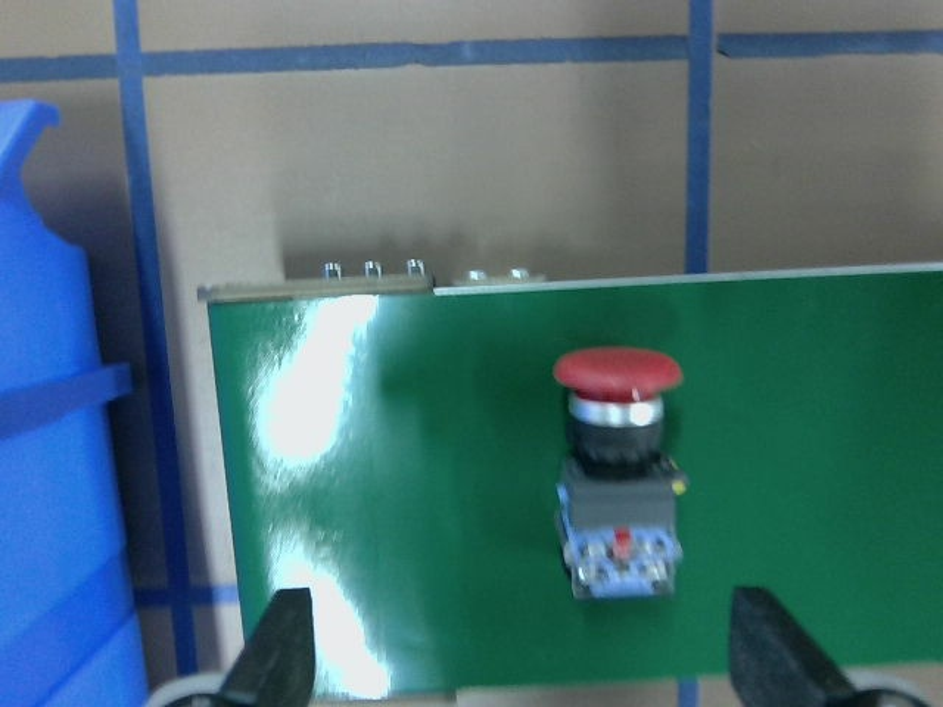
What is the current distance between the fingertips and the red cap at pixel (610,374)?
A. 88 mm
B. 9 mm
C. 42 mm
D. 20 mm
A.
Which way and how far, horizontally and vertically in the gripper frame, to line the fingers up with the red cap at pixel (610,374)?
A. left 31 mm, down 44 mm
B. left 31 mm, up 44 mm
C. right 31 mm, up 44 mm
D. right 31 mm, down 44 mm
C.
